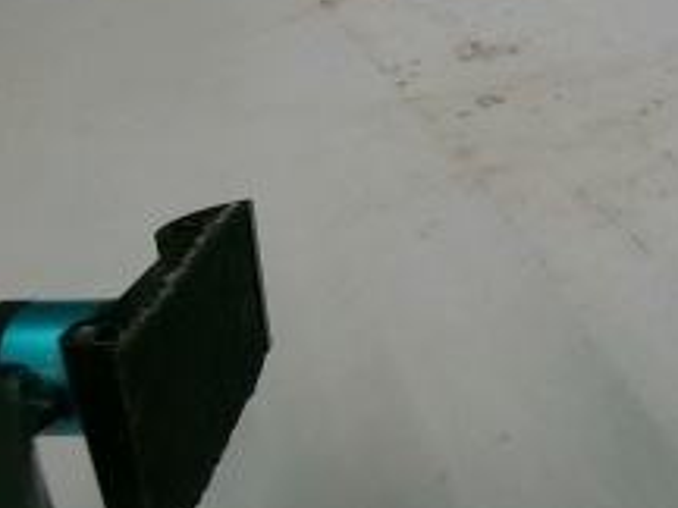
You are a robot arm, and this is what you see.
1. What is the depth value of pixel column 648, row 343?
Close to 13.6 cm.
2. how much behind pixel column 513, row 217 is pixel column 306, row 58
Pixel column 306, row 58 is 7.7 cm farther back.
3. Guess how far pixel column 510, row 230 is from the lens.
Looks like 16.8 cm.
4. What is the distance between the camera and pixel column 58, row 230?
Maybe 20.3 cm.
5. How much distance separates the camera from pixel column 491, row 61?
It's 22.7 cm away.
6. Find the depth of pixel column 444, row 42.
24.0 cm or so.
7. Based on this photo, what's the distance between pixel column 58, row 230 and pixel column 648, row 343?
About 15.8 cm, straight-line.
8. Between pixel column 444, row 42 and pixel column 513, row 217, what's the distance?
Straight line: 9.5 cm.
